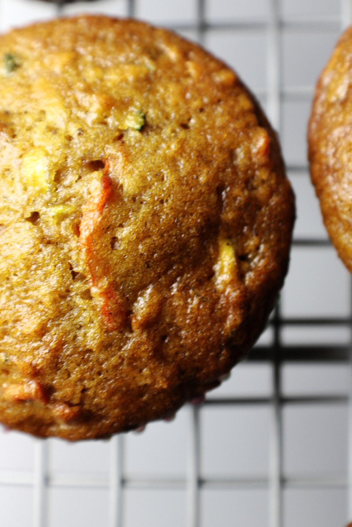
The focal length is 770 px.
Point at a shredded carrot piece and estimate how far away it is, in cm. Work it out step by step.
Position in the image: (94, 258)
Edges: (106, 161), (110, 331)
Apparent size = √((110 - 106)² + (331 - 161)²) = 170 px
Real size ≈ 2.7 cm
Distance = focal length · real size / apparent size = 770 · 2.7 / 170 = 12.2 cm
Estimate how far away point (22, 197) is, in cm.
12.3
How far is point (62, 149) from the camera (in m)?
0.124
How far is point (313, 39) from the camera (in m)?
0.182
